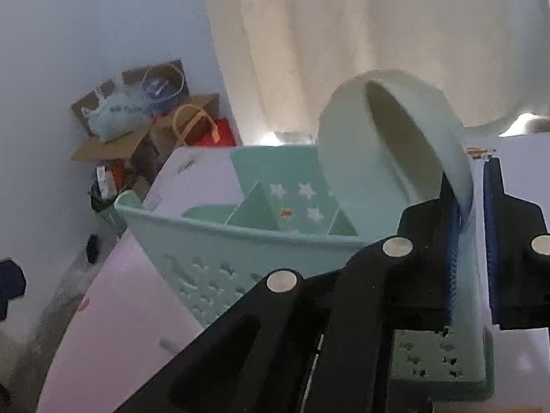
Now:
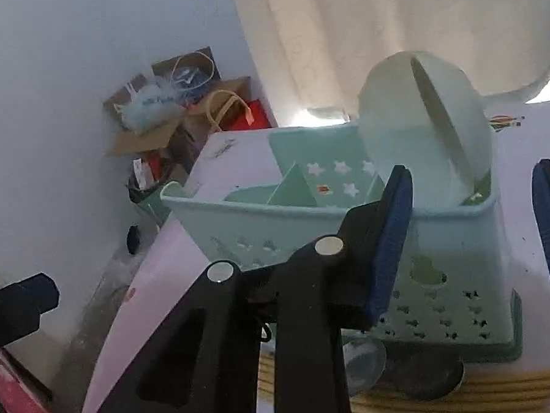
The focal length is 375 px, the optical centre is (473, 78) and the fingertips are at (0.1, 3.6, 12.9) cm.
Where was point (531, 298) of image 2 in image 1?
[503, 335]
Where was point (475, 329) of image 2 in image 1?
[445, 367]
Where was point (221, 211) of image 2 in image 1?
[180, 227]
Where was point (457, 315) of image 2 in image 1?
[426, 352]
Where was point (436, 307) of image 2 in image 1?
[404, 344]
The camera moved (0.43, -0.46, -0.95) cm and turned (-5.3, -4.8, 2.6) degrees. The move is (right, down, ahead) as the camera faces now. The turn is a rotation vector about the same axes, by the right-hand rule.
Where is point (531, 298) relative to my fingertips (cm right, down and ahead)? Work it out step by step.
Match in image 1: (503, 335)
Lens distortion: too large to triangulate
Depth by eye ≈ 23.2 cm
Right of the camera ≈ 4.2 cm
Down from the camera ≈ 15.7 cm
Offset = (right, down, depth) − fingertips = (4.2, 15.7, 23.2) − (0.1, 3.6, 12.9) = (4.1, 12.1, 10.3) cm
Would closing now pinch that exact spot? no
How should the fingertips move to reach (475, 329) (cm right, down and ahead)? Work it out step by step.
Match in image 1: (445, 367)
Lens distortion: too large to triangulate
Depth by eye ≈ 17.7 cm
Right of the camera ≈ 0.1 cm
Down from the camera ≈ 14.2 cm
Offset = (right, down, depth) − fingertips = (0.1, 14.2, 17.7) − (0.1, 3.6, 12.9) = (0.0, 10.6, 4.8) cm
Would closing now pinch that exact spot? no
